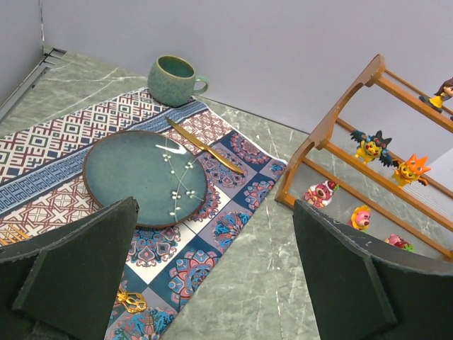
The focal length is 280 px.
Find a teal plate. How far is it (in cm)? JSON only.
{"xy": [144, 166], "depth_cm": 51.0}
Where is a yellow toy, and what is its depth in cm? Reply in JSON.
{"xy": [409, 170], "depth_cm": 51.3}
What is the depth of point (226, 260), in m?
0.47
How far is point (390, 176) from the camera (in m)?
0.55
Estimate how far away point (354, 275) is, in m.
0.08
